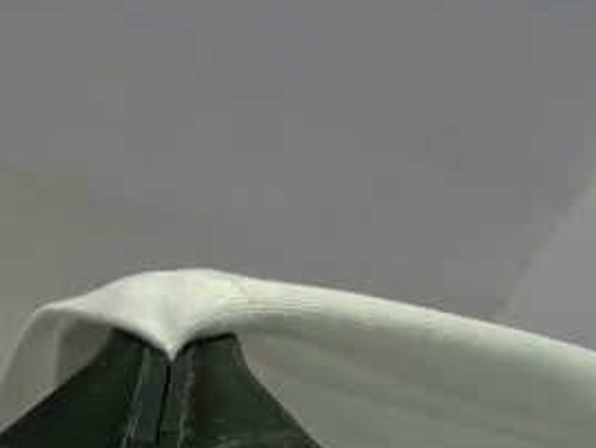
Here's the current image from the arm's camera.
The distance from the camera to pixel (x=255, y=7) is seven hundred ninety-seven millimetres.
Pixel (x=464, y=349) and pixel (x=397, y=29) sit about seven hundred thirteen millimetres from each other.
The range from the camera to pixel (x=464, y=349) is one hundred ninety-nine millimetres.
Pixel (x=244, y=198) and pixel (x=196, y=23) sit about two hundred one millimetres from each other.
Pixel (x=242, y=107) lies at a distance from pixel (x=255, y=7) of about one hundred millimetres.
